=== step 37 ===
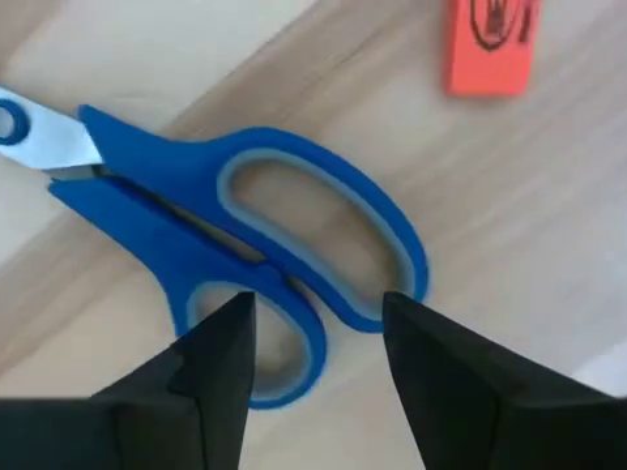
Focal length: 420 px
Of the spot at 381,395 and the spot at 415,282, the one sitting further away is the spot at 381,395.
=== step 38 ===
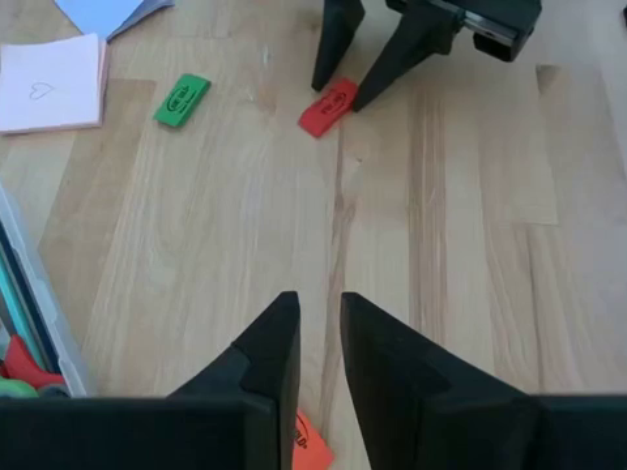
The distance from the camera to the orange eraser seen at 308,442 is 21 centimeters.
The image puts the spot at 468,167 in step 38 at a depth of 29 centimeters.
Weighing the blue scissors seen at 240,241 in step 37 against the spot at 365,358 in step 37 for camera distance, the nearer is the blue scissors seen at 240,241 in step 37.
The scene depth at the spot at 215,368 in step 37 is 7 centimeters.
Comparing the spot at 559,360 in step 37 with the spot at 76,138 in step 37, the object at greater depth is the spot at 559,360 in step 37.
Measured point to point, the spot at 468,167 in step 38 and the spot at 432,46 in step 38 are 8 centimeters apart.
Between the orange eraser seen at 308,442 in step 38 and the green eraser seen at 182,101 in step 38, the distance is 24 centimeters.
